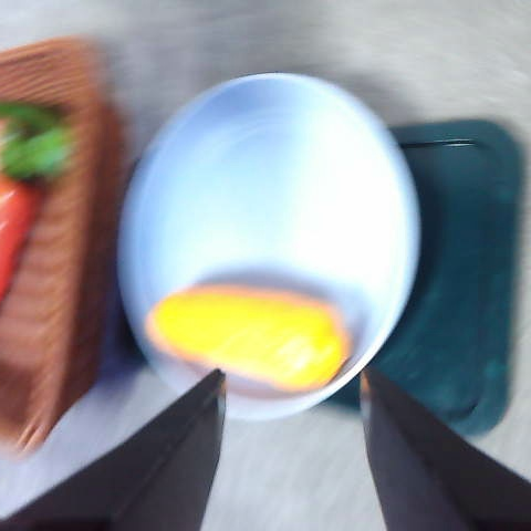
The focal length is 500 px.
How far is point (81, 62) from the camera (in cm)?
33.2
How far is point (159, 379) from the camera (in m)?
0.357
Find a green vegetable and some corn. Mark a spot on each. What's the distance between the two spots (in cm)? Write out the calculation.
Green vegetable: pixel (35, 148), depth ≈ 37.5 cm
Corn: pixel (279, 337), depth ≈ 25.2 cm
Difference in the image plane ≈ 22.3 cm
Depth difference = 37.5 - 25.2 = 12.3 cm
Total distance = √(difference in the image plane² + depth difference²) = √(22.3² + 12.3²) = 25.5 cm
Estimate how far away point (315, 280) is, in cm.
29.4
